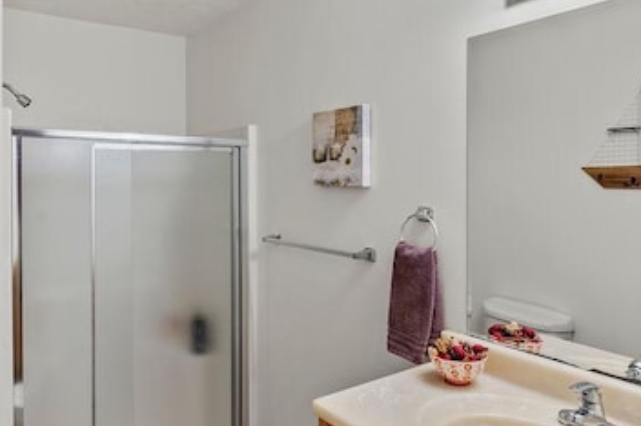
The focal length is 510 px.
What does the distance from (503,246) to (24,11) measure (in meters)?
2.49

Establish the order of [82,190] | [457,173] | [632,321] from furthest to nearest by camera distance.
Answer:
[82,190] → [457,173] → [632,321]

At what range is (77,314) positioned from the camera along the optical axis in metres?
2.03

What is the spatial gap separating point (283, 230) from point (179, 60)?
4.62 feet

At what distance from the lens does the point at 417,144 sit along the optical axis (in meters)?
1.70

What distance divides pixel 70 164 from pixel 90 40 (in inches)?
42.0

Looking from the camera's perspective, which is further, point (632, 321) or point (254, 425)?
point (254, 425)

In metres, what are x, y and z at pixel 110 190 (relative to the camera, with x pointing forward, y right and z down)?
(2.10, -0.90, -0.10)

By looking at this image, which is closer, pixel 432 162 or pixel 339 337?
pixel 432 162

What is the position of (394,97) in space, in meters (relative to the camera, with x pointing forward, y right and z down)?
(1.77, 0.24, -0.39)

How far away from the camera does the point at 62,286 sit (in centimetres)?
198

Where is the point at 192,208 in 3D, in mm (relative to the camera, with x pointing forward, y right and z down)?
(2361, -610, -23)

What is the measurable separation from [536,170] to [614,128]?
0.21 metres

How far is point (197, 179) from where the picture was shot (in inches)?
92.9

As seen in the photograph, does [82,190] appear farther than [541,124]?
Yes

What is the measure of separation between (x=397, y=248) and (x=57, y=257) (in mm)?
1323

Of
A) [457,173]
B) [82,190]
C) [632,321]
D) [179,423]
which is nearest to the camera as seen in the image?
[632,321]

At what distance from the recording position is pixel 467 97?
1566mm

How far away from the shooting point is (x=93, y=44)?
2681 mm

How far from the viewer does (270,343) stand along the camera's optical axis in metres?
2.46

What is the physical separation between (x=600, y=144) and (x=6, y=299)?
188cm

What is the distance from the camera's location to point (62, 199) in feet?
6.43

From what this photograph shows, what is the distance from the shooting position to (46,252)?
193 cm
